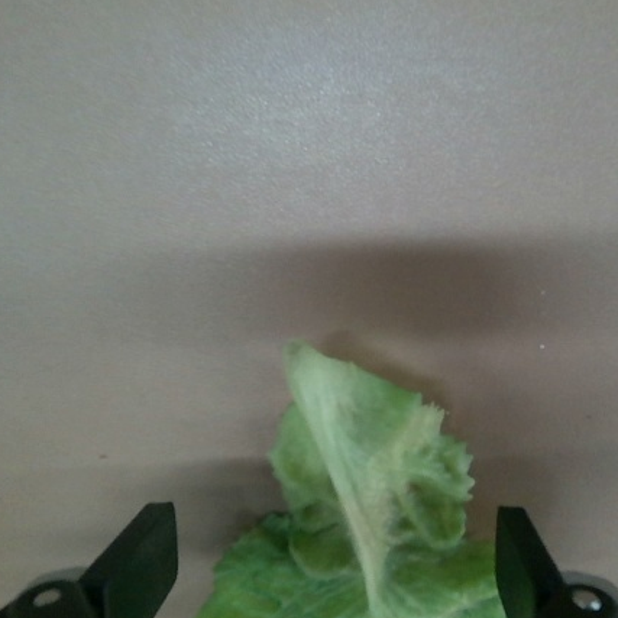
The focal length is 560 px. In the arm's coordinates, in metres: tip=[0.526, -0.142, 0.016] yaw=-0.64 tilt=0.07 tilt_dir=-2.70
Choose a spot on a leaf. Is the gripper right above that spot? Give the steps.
Leaf: at (366, 575)
Going straight down, the gripper lands at: (341, 521)
Gap right in the picture ≈ 0.007 m
Gap up in the picture ≈ -0.018 m
Picture right, in the arm's axes = (cos(yaw), sin(yaw)) = (cos(-0.64), sin(-0.64)) = (0.802, -0.597)
Picture up, in the arm's axes = (-sin(yaw), cos(yaw)) = (0.597, 0.802)
Move = gap right · picture right + gap up · picture up = 0.007 · (0.802, -0.597) + (-0.018) · (0.597, 0.802) = (-0.005, -0.019) m
Target = tip + move = (0.526, -0.142) + (-0.005, -0.019) = (0.521, -0.161) m
Length of the move = √((-0.005)² + (-0.019)²) = 0.01965 m
Lined up (within 0.02 m)? 0.01965 < 0.02, so yes
